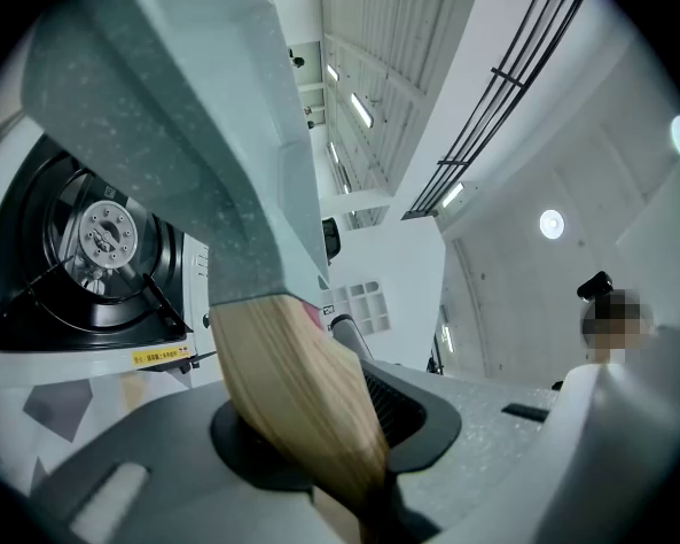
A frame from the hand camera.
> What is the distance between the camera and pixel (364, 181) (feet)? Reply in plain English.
Pixel (364, 181) sits about 13.5 feet away.
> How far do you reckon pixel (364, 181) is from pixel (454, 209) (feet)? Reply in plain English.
Approximately 8.8 feet.
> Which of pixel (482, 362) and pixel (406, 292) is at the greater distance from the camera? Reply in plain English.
It's pixel (482, 362).
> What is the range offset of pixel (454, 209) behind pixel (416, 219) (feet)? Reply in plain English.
About 2.4 feet further away.
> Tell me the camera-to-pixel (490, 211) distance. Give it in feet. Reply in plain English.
About 11.2 feet from the camera.
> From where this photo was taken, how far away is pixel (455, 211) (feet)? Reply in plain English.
About 13.7 feet from the camera.
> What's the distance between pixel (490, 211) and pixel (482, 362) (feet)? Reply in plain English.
About 15.2 feet.
